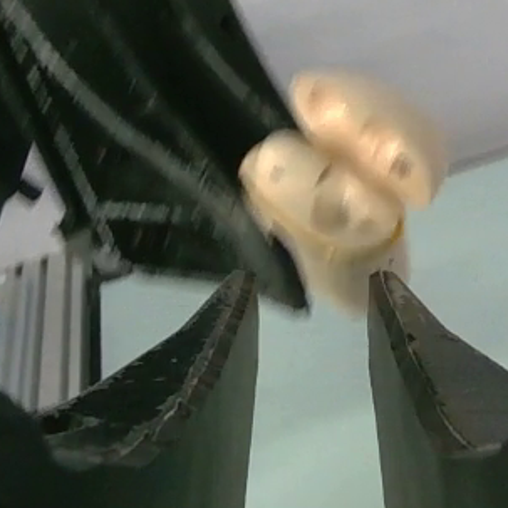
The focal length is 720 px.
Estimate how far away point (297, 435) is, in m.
0.600
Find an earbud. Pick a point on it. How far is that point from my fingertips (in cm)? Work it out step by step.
Where the fingertips would meet: at (313, 284), depth ~ 14.9 cm
Earbud: at (332, 180), depth ~ 16.6 cm
Forward = object depth - fingertip depth = 16.6 - 14.9 = 1.7 cm
Right of the fingertips ~ 0.4 cm
Down from the fingertips ~ -2.2 cm
Straight-line distance = sqrt(forward**2 + right**2 + down**2) = sqrt(1.7**2 + 0.4**2 + (-2.2)**2) = 2.8 cm
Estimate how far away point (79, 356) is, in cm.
70.6
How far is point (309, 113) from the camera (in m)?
0.178
